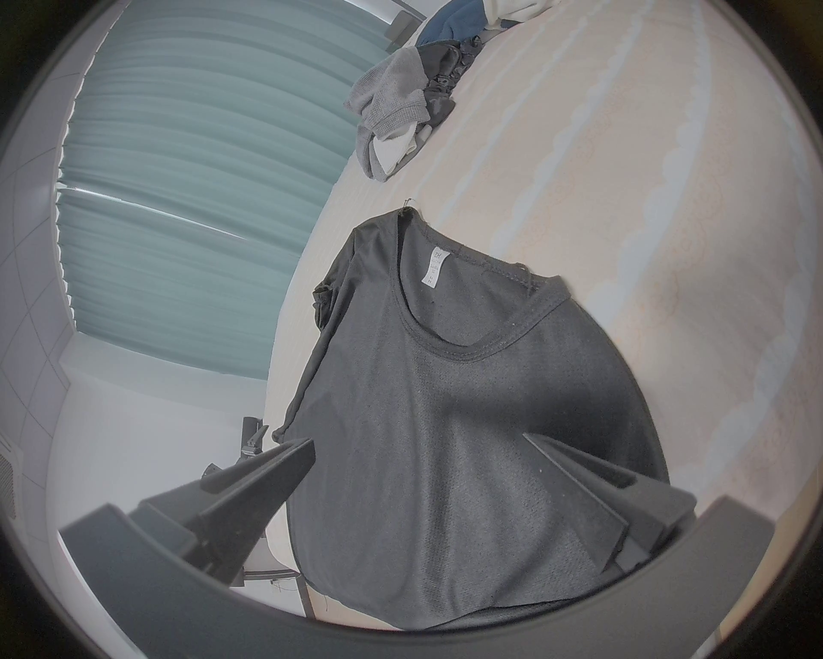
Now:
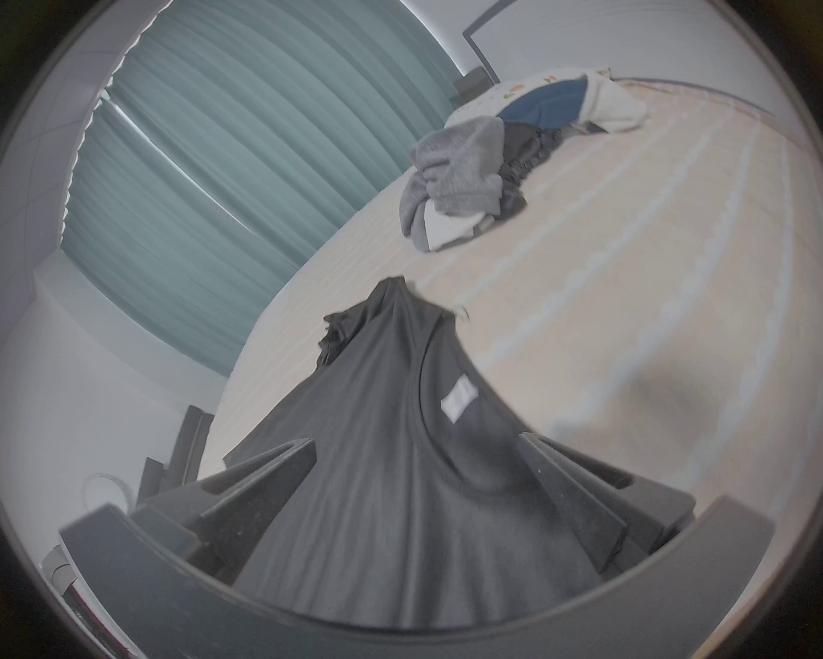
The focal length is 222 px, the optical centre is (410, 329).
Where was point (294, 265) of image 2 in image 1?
[296, 255]
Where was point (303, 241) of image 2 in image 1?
[298, 231]
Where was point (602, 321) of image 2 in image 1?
[520, 148]
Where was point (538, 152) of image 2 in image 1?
[460, 61]
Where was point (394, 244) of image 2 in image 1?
[363, 191]
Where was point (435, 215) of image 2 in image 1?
[380, 144]
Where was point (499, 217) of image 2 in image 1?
[433, 123]
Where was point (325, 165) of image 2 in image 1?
[290, 154]
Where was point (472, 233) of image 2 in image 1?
[415, 145]
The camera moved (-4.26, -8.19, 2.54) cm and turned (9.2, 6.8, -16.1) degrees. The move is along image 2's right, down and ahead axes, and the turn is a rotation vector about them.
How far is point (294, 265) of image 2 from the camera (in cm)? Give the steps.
In image 1: (296, 255)
Lens distortion: too large to triangulate
Depth by eye ≈ 150.4 cm
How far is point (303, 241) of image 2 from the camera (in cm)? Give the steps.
In image 1: (298, 231)
Lens distortion: too large to triangulate
Depth by eye ≈ 141.1 cm
